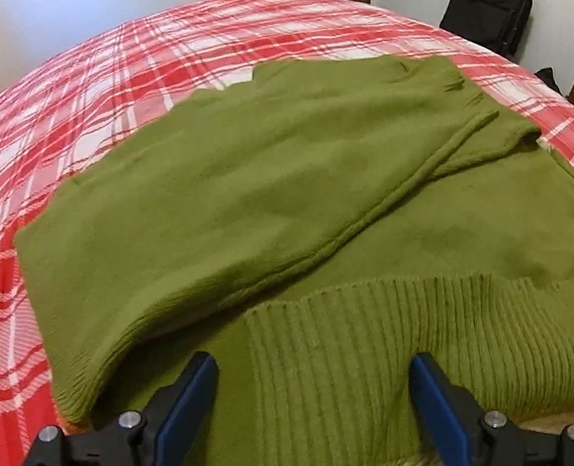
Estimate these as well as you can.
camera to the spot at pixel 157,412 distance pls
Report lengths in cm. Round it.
around 7 centimetres
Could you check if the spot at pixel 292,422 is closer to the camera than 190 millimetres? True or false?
true
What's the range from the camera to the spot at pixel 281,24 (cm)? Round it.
around 47 centimetres
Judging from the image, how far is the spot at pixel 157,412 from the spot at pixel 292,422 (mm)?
around 47 millimetres
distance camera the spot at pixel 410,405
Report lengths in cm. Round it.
around 10 centimetres
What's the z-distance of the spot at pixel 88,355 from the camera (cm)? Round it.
around 10 centimetres
